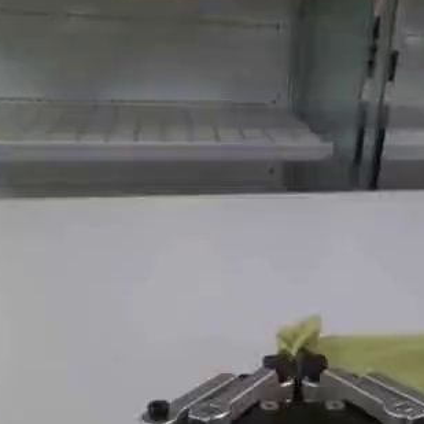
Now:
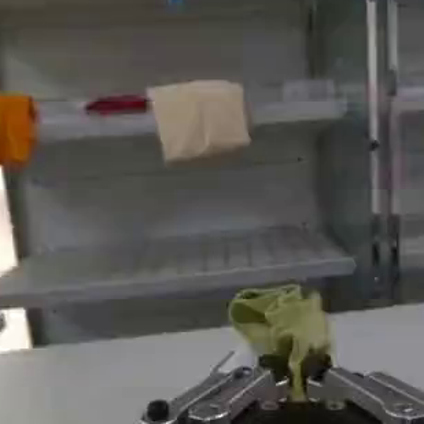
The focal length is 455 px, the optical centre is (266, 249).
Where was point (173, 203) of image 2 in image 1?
[126, 59]
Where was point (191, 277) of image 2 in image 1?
[149, 145]
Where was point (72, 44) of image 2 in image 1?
out of view
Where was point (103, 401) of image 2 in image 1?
[64, 269]
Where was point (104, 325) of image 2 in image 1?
[41, 194]
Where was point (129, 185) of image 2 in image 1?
[73, 29]
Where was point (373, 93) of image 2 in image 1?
out of view
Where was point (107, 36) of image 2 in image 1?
out of view
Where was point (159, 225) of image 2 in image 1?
[109, 84]
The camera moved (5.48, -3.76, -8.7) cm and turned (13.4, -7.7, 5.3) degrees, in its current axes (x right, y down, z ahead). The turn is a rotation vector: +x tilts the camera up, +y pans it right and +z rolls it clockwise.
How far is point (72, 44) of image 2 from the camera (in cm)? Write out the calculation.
Match in image 1: out of view, so can't triangulate
Estimated depth ≈ 127.8 cm
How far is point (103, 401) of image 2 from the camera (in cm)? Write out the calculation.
Match in image 1: (64, 269)
Lens distortion: small
With the camera's turn undone = (64, 269) rotated by (-13.4, 7.7, -5.3) degrees = (134, 391)
Shift in x = 134 - 103 = 31 px
Pixels from centre = 134 - 266 = -132 px
Depth = (focal length · move right - pixels from centre · move ahead) / shift = (455 · 5.48 - (-132) · (-8.7)) / 31 = (2493.4 - 1148.4) / 31 = 1345 / 31 = 43.4 cm
